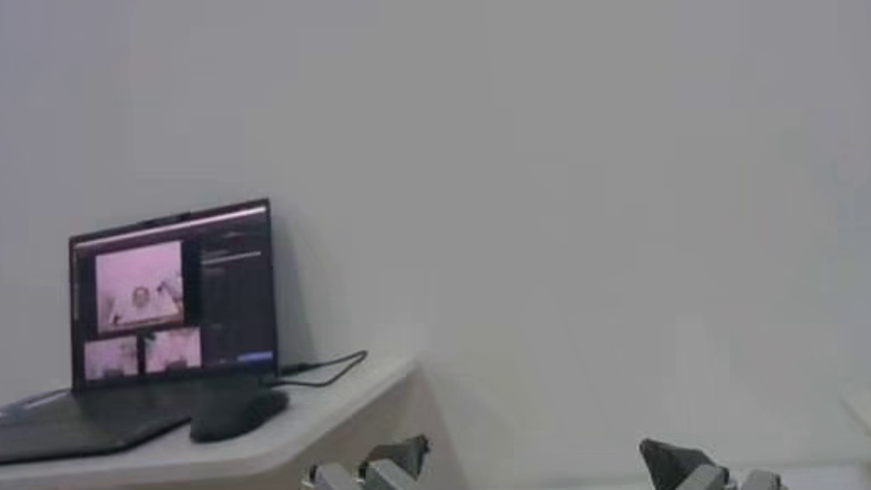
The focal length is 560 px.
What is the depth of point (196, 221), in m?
0.804
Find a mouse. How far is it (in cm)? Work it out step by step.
Pixel: (223, 423)
Edge pixels: (190, 435), (288, 399)
Size in the image = √((288 - 190)² + (435 - 399)²) = 104 px
True size ≈ 9.9 cm
Distance from the camera = focal length · true size / size in the image = 560 · 9.9 / 104 = 53.3 cm
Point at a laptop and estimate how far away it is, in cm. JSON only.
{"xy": [170, 276], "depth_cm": 80.9}
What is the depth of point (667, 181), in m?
0.700
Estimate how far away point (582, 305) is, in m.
0.740
